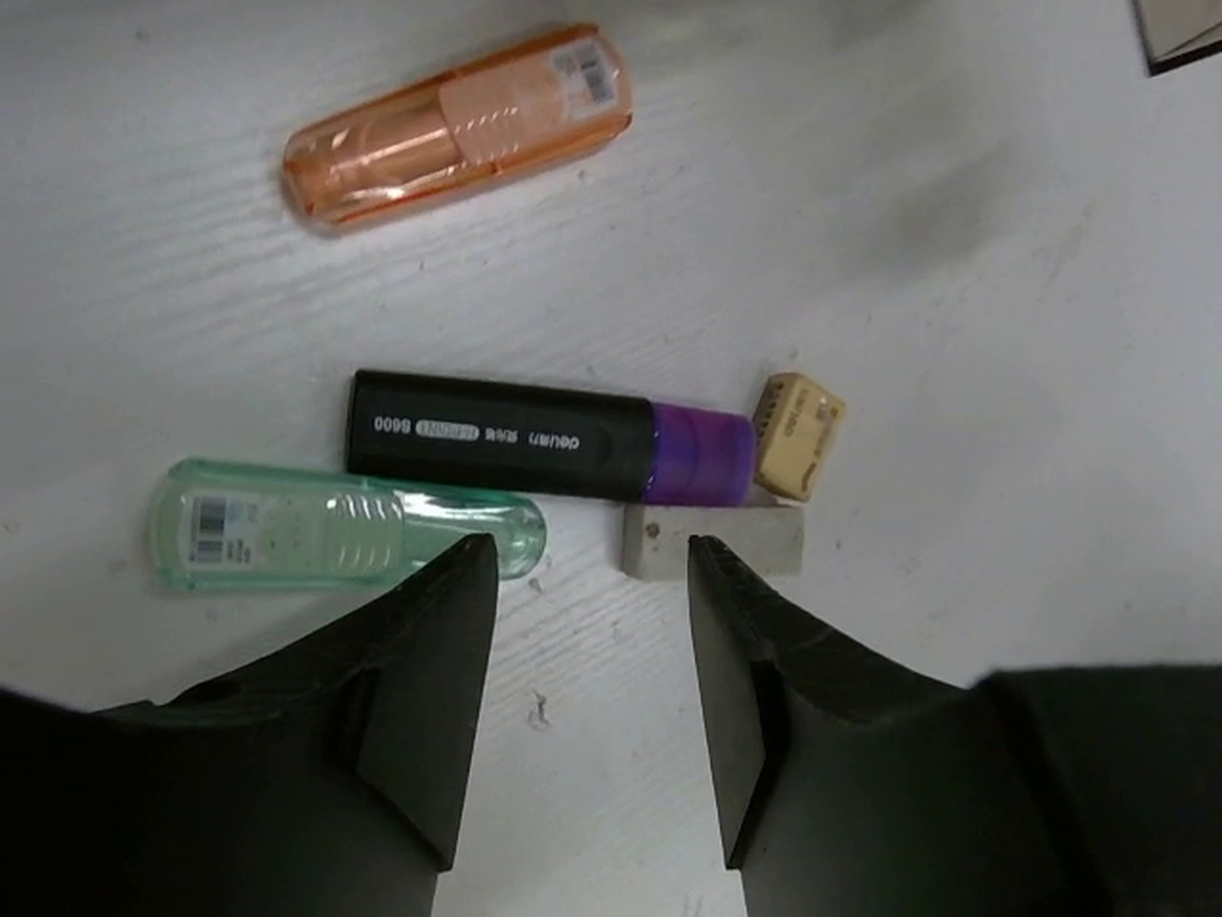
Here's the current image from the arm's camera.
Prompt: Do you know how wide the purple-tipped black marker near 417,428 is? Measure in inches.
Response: 1.0 inches

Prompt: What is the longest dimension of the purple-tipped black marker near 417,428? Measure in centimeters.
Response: 10.4 centimeters

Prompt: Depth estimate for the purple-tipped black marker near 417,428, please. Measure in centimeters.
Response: 16.8 centimeters

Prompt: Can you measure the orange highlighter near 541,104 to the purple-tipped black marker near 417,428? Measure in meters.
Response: 0.081 meters

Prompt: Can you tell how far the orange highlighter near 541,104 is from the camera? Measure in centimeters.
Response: 17.4 centimeters

